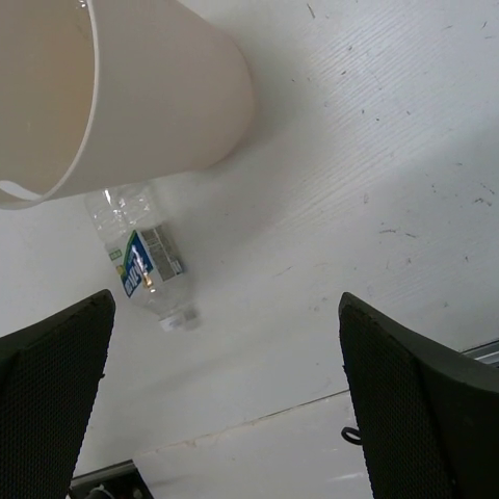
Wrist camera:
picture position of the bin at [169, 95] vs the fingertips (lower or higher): higher
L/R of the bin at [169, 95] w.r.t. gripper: left
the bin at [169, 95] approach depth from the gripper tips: 7.5 inches
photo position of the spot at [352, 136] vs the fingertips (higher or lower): higher
